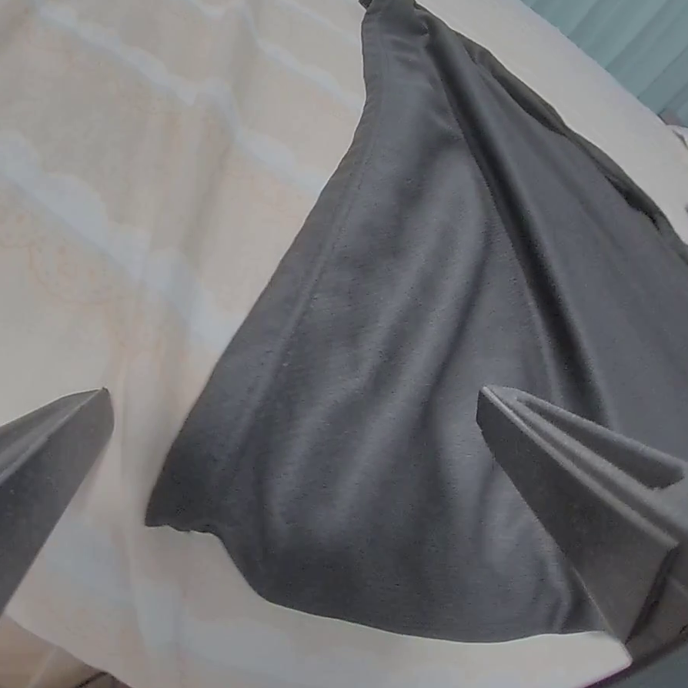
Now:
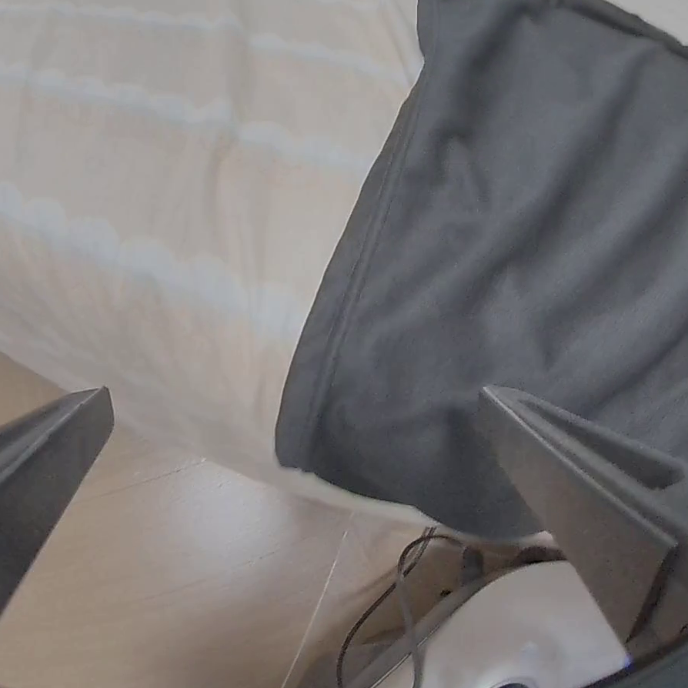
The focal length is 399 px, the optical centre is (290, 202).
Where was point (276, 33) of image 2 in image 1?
[75, 7]
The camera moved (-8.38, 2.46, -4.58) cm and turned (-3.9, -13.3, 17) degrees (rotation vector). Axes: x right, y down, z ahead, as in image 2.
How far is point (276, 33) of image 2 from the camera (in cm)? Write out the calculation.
In image 1: (75, 7)
Lens distortion: too large to triangulate
Depth by eye ≈ 23.7 cm
